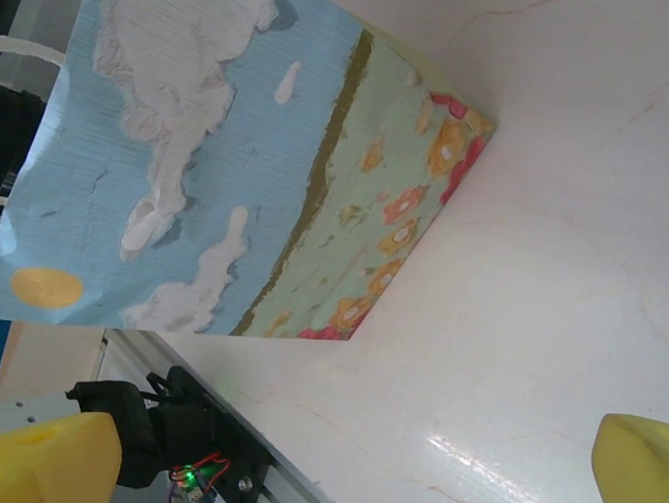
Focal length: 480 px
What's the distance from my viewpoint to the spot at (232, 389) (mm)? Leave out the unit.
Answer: 511
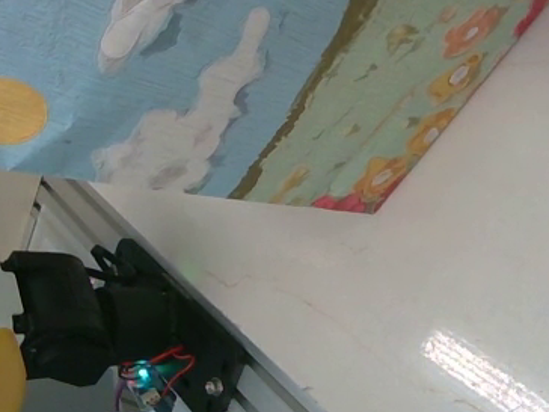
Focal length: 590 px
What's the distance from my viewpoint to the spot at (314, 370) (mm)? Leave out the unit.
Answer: 415
